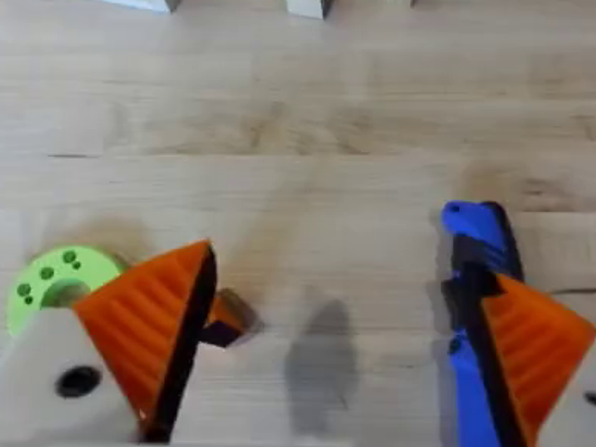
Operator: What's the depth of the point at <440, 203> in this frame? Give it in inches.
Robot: 16.3 in
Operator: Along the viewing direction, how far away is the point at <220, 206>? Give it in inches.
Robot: 17.0 in
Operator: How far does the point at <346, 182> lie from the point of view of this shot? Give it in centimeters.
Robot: 42.6 cm
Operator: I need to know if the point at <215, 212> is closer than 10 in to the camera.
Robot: No
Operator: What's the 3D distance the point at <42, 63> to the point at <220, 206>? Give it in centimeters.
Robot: 20.3 cm
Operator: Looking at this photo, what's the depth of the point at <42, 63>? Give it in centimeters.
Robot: 48.5 cm
